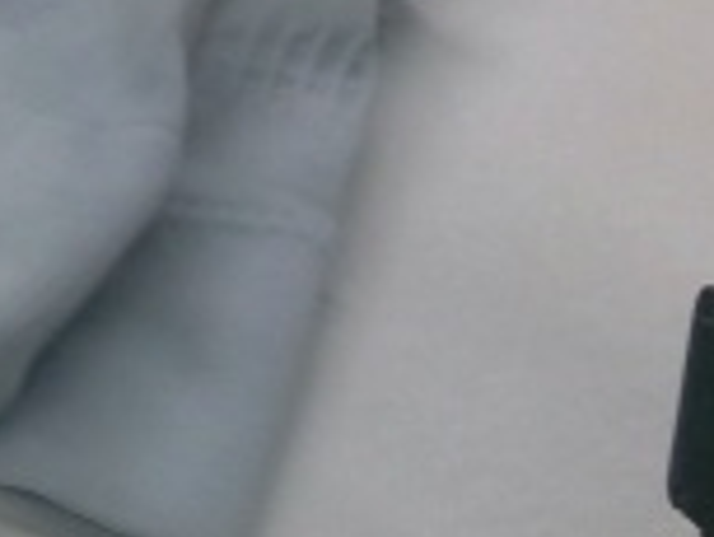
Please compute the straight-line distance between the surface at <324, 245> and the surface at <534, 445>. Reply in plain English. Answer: Measured in 3D, the distance from the surface at <324, 245> to the surface at <534, 445> is 48 mm.
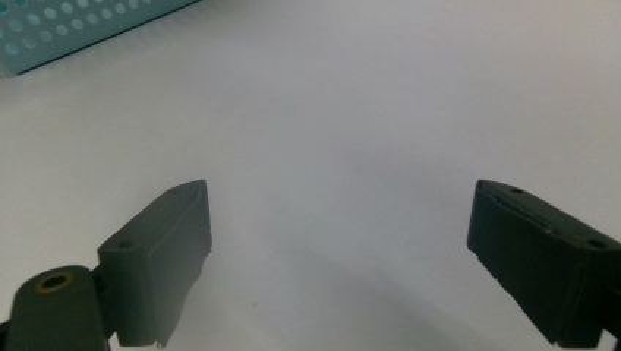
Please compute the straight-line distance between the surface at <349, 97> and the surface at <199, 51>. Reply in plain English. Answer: Measured in 3D, the distance from the surface at <349, 97> to the surface at <199, 51> is 162 mm.
